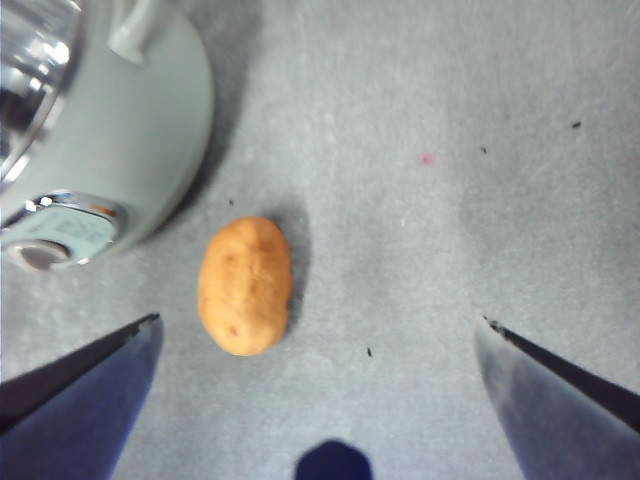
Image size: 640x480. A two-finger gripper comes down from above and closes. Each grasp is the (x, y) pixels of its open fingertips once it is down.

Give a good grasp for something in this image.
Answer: [[198, 321], [303, 329]]

